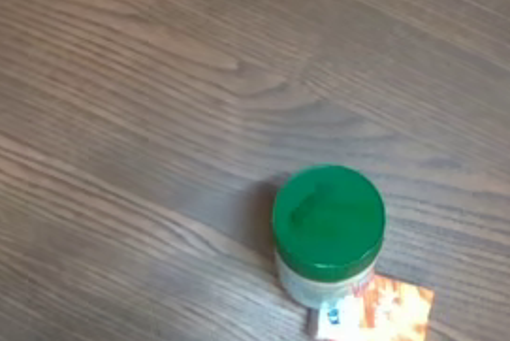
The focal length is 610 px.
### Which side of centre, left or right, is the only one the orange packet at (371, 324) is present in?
Right.

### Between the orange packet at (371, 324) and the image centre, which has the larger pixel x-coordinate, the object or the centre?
The object.

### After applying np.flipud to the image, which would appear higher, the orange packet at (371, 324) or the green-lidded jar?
The orange packet.

